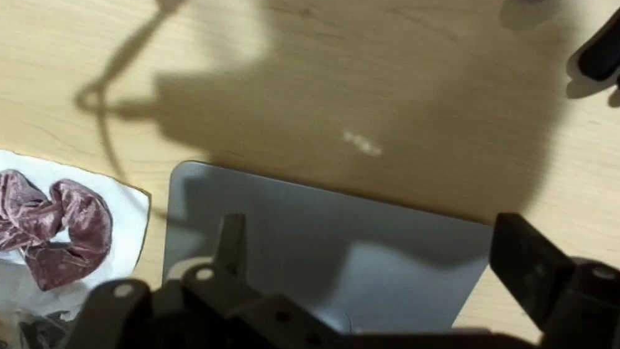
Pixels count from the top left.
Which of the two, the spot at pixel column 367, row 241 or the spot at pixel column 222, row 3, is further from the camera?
spot at pixel column 367, row 241

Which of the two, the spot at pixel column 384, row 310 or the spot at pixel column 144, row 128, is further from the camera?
spot at pixel column 384, row 310

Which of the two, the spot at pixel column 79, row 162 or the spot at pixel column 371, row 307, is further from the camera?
spot at pixel column 371, row 307

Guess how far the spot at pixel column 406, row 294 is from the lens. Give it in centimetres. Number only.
36.8

